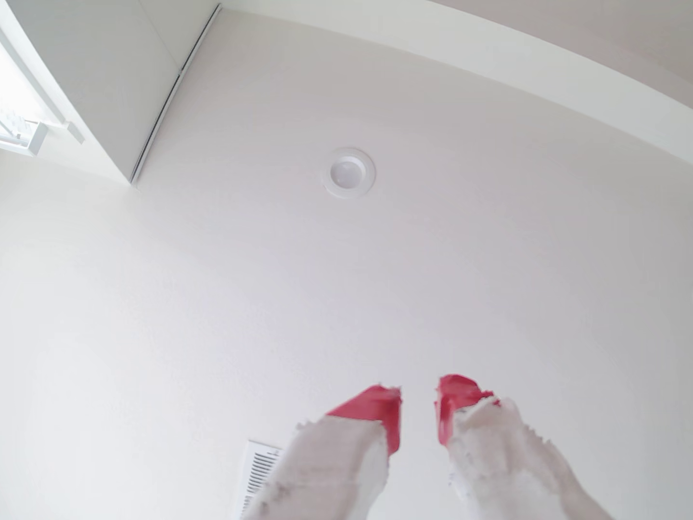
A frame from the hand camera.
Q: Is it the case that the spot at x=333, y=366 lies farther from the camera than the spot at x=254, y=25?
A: no
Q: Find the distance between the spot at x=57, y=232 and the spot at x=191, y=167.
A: Best guess: 10.4 inches.
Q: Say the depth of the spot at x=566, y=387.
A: 32.4 inches or so.
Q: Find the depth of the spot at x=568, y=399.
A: Looks like 32.2 inches.
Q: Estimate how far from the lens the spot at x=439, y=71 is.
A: 36.8 inches or so.
